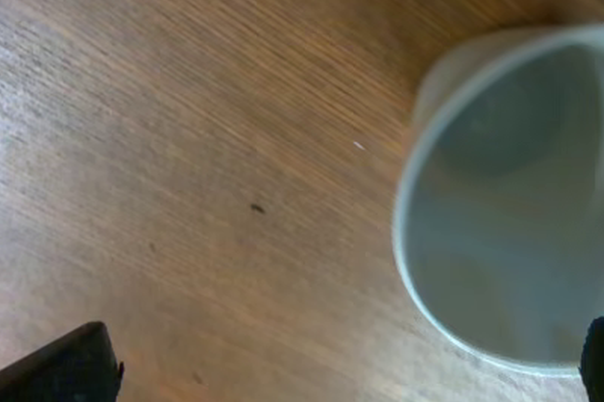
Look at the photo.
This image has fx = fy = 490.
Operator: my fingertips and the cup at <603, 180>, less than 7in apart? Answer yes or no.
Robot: Yes.
